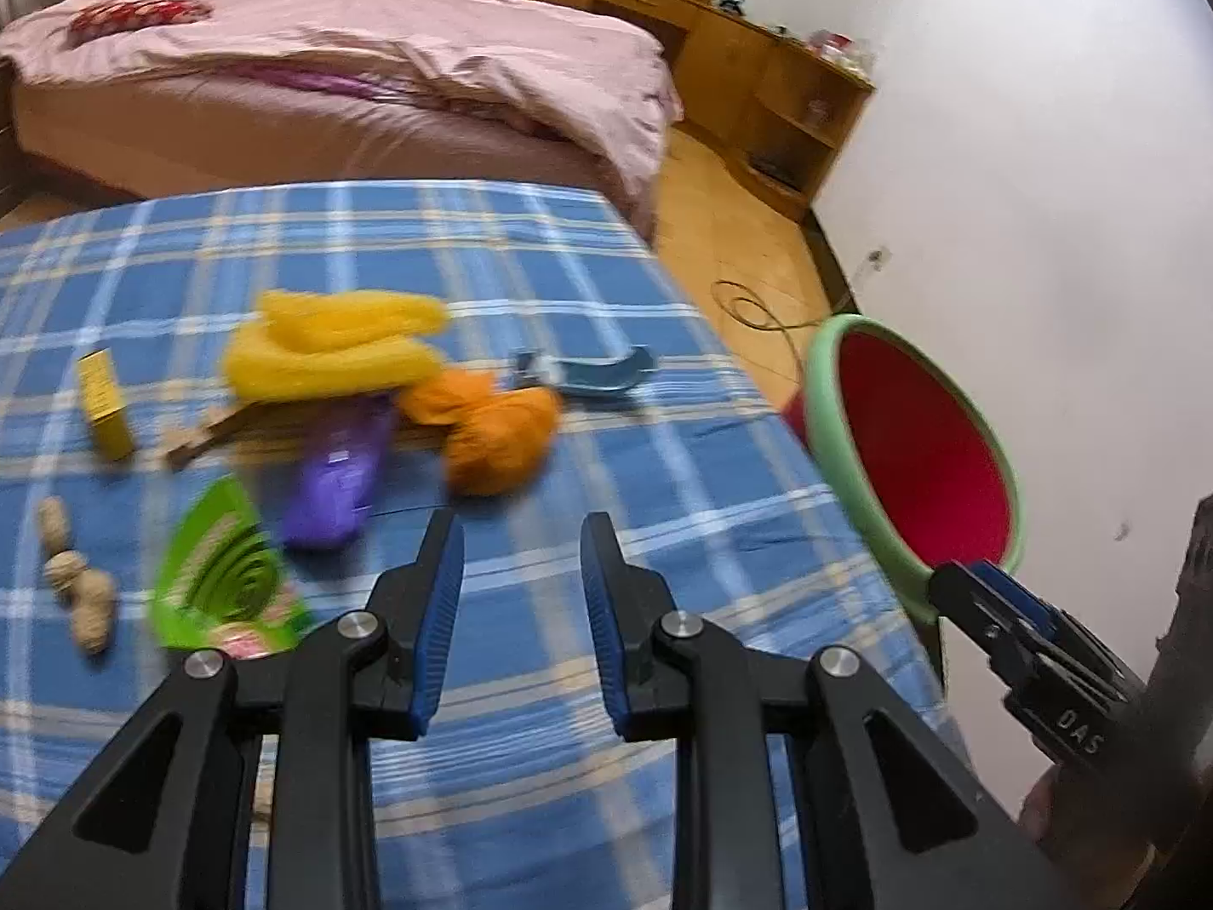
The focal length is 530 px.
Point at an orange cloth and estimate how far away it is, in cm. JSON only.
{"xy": [494, 438], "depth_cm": 20.3}
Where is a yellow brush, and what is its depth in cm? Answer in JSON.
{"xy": [332, 340], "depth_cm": 19.0}
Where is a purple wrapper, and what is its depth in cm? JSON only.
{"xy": [340, 481], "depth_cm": 17.8}
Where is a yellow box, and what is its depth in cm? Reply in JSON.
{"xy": [106, 404], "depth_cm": 16.2}
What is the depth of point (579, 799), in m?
0.138
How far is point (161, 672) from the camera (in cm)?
12.9
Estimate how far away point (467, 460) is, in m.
0.199
